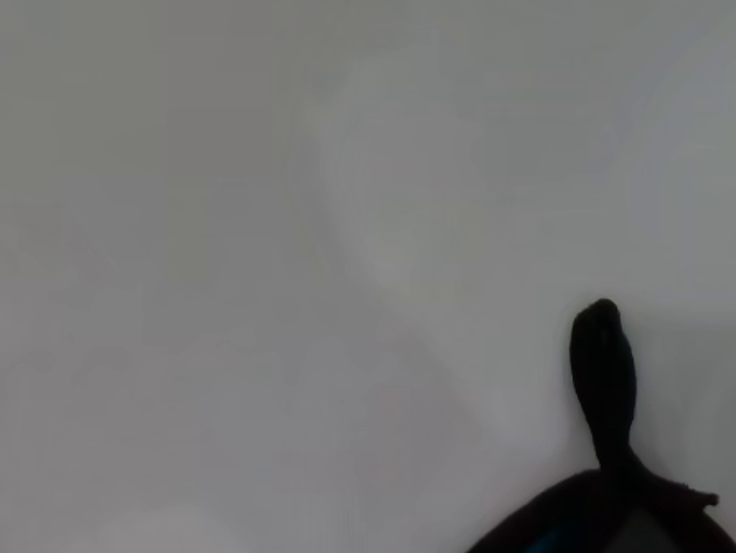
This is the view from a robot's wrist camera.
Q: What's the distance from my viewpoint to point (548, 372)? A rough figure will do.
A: roughly 0.24 m
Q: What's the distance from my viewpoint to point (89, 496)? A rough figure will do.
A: roughly 0.23 m
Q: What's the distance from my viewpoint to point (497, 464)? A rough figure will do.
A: roughly 0.23 m
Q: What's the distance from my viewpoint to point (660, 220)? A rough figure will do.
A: roughly 0.26 m
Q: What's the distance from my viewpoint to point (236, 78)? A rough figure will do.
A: roughly 0.26 m
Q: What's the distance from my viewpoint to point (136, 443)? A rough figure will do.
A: roughly 0.23 m
